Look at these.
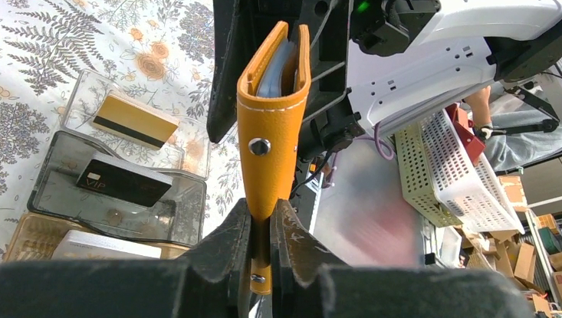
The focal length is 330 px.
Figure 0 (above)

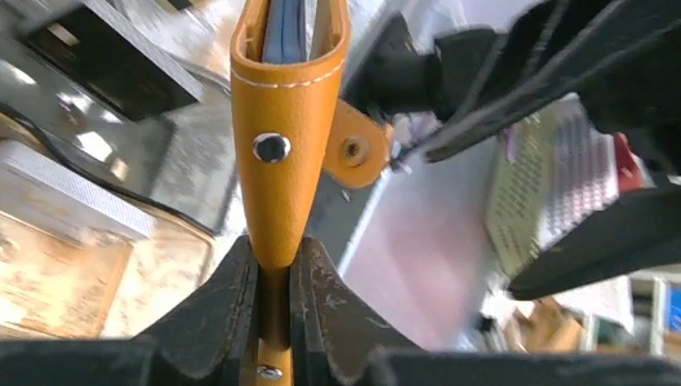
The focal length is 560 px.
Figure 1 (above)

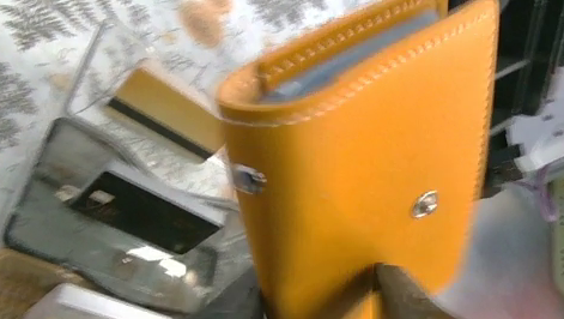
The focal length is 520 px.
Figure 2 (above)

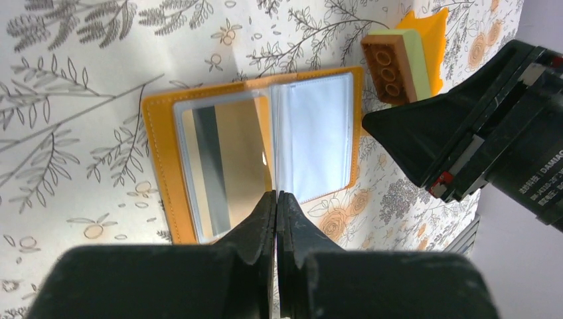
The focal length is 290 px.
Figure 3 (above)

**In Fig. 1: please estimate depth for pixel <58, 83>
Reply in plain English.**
That's 28.7 centimetres.

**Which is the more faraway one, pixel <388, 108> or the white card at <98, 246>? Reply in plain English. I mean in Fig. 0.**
I think pixel <388, 108>.

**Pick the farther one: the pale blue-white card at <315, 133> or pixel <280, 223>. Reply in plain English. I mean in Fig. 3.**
The pale blue-white card at <315, 133> sits farther back.

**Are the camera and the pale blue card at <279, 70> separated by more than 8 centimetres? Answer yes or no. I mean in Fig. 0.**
Yes

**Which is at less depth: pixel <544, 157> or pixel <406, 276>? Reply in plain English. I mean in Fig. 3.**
Pixel <406, 276>, I think.

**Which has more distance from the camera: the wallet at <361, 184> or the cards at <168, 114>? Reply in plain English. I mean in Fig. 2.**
The cards.

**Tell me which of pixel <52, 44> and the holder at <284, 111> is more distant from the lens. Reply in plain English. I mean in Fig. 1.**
That would be pixel <52, 44>.

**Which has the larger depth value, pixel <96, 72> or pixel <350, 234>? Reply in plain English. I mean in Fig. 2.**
My answer is pixel <96, 72>.

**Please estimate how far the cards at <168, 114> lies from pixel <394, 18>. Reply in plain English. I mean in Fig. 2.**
Close to 29.4 centimetres.

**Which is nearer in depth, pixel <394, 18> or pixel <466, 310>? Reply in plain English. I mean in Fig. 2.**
That would be pixel <394, 18>.

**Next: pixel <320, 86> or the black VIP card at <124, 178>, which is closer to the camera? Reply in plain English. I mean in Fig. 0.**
That's pixel <320, 86>.

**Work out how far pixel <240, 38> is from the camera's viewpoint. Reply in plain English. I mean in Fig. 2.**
Estimated at 51.8 centimetres.

